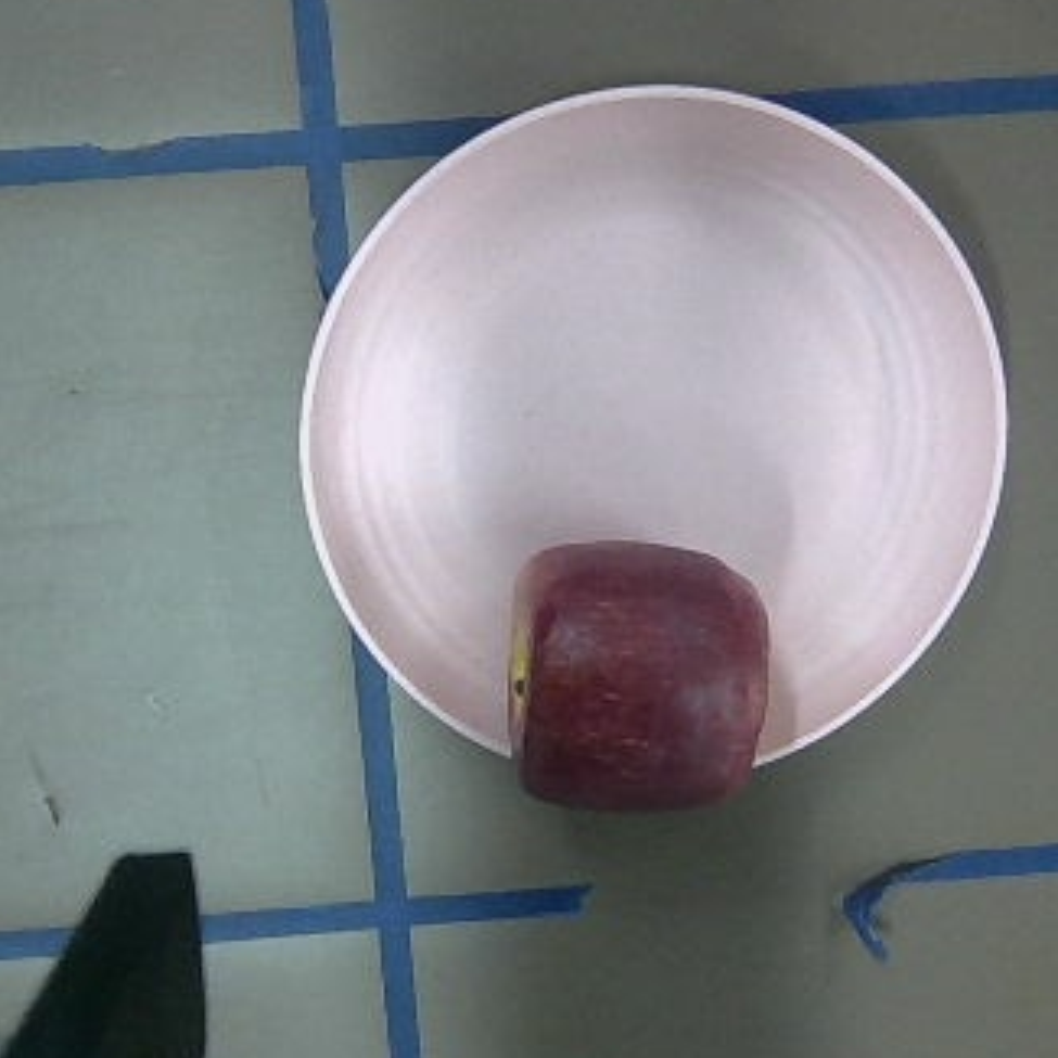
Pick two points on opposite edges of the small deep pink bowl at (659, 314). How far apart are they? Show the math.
Real span ≈ 19.7 cm
Opposite edges: (305, 407), (1004, 433)
Span in the image = √((1004 - 305)² + (433 - 407)²) = 699 px
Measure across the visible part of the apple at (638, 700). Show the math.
Real span ≈ 7.1 cm
Opposite edges: (638, 542), (638, 808)
Span in the image = 808 - 542 = 266 px
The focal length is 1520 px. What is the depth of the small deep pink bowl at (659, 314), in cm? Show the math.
Distance = focal length · real span / span in the image = 1520 · 19.7 / 699 = 42.8 cm
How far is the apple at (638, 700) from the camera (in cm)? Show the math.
Distance = focal length · real span / span in the image = 1520 · 7.1 / 266 = 40.6 cm
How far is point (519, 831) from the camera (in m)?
0.483
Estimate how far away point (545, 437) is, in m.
0.450
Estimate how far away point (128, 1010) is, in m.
0.120
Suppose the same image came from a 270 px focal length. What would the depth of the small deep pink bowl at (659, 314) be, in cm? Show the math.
Distance = focal length · real span / span in the image = 270 · 19.7 / 699 = 7.6 cm
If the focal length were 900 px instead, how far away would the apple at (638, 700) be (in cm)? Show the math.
Distance = focal length · real span / span in the image = 900 · 7.1 / 266 = 24.0 cm
